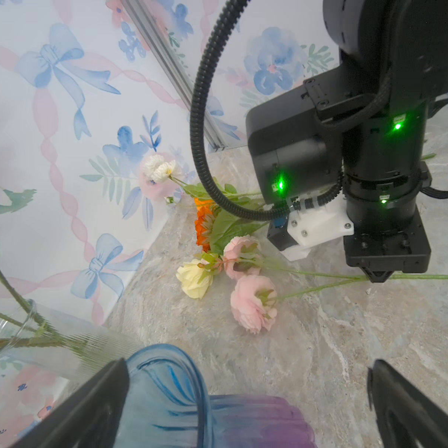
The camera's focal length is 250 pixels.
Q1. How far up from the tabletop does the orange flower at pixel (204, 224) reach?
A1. It stands 6.5 cm high.

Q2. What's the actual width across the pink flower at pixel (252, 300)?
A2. I'd estimate 6.7 cm.

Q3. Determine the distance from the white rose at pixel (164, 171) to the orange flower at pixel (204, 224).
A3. Roughly 29.8 cm.

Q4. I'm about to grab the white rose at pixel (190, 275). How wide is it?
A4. Somewhere near 5.1 cm.

